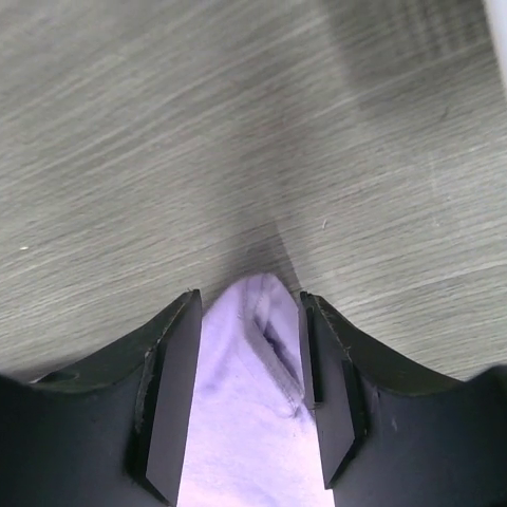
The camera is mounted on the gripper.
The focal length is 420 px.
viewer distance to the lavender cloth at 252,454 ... 219 mm
